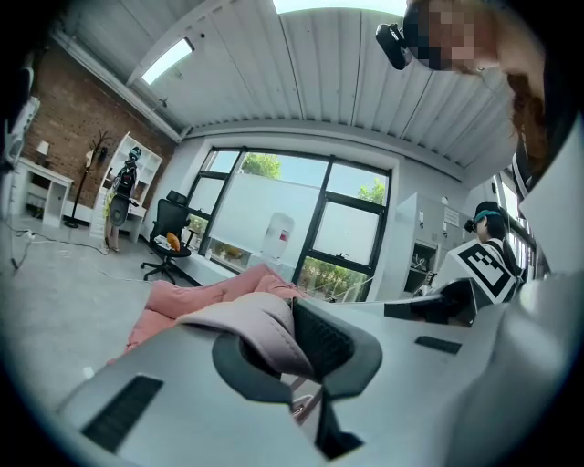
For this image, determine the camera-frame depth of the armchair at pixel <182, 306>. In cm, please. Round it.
59 centimetres
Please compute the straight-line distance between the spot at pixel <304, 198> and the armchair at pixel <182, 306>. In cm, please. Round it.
194 centimetres
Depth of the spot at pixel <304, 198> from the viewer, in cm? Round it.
210 centimetres
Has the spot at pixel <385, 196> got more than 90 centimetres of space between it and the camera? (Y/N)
Y
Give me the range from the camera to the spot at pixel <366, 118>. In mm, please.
1468 millimetres
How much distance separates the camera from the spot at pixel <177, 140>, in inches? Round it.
98 inches
